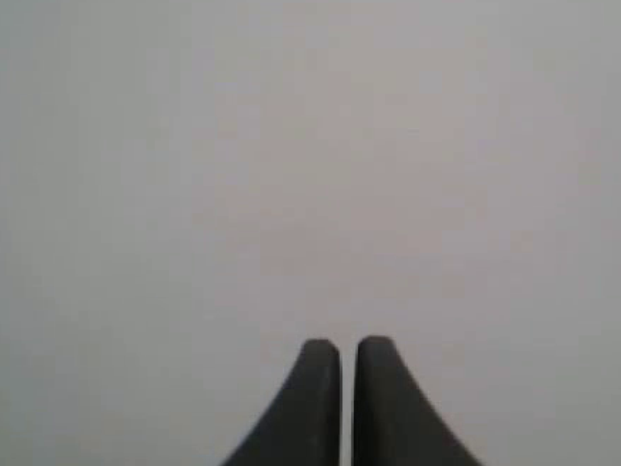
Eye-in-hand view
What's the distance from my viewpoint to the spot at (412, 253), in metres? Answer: 0.319 m
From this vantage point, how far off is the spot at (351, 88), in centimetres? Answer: 33.7 cm
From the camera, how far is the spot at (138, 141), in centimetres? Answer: 32.3 cm
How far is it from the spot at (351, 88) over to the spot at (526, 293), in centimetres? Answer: 12.7 cm
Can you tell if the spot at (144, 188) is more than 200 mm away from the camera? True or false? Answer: true
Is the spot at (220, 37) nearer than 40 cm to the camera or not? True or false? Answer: true
